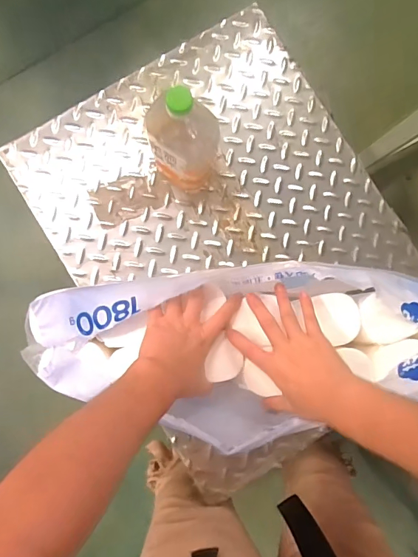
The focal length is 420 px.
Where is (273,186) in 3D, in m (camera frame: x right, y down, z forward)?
(0.105, -0.149, 0.679)

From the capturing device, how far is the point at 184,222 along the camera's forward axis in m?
0.672

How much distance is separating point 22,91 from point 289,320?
115.0 cm

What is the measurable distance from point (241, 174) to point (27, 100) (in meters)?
0.886

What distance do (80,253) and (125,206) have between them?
0.104 meters

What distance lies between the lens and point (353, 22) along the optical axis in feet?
3.834

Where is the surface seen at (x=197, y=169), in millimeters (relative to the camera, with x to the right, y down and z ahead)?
(-15, -145, 558)

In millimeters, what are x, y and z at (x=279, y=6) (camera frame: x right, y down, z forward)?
(203, -783, 1203)

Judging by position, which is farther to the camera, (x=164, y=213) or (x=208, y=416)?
(x=164, y=213)

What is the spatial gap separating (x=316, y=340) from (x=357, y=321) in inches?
3.56

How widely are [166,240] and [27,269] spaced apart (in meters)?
0.792

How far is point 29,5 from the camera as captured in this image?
119.8 cm

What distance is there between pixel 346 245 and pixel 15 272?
1.011 metres

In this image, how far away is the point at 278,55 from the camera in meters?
0.691

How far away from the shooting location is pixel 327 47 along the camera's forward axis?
1188 mm

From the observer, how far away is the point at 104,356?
1.665ft

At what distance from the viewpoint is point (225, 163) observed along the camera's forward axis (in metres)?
0.680

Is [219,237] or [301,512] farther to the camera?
[219,237]

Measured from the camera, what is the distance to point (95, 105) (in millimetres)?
685

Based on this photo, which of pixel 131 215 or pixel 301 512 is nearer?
pixel 301 512

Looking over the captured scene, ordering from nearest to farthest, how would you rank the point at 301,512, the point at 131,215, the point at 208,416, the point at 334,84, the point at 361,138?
the point at 301,512
the point at 208,416
the point at 131,215
the point at 361,138
the point at 334,84

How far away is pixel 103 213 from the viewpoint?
2.195 ft

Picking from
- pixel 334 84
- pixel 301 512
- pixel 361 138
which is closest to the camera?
pixel 301 512
